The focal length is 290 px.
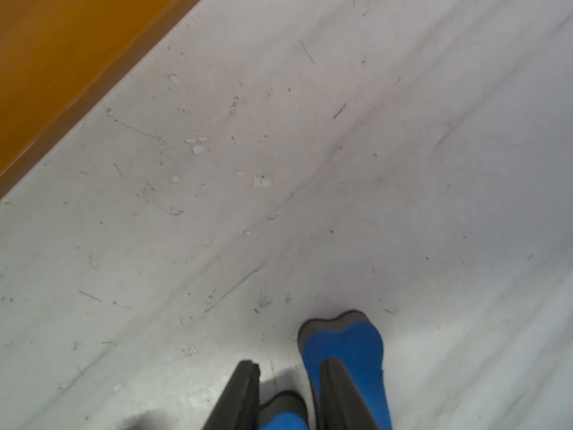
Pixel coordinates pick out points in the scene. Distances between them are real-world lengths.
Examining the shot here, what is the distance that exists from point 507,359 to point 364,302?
0.268 ft

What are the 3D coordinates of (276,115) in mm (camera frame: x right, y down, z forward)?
(-5, -49, 150)

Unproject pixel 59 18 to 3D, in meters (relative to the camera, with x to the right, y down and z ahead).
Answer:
(-0.109, -0.088, 0.137)

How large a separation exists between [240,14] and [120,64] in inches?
2.58

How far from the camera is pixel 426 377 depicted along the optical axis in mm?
149

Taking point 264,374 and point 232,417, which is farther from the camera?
point 264,374

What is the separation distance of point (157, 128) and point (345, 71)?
0.336 ft

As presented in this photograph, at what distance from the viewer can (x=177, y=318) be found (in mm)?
145

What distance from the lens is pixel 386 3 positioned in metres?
0.153

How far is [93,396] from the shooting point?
0.468 ft

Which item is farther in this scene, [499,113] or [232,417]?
[499,113]

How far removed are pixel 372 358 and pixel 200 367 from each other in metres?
0.085

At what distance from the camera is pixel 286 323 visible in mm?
147

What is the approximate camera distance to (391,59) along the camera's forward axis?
0.153 m

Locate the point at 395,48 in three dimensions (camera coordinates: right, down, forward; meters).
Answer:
(0.059, -0.084, 0.153)

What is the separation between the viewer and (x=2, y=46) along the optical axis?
13.5 centimetres

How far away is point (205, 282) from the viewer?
0.146 meters

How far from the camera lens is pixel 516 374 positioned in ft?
0.496

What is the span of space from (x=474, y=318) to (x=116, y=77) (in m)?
0.219

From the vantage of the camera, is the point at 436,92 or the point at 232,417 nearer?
the point at 232,417

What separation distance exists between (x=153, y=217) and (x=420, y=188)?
140mm
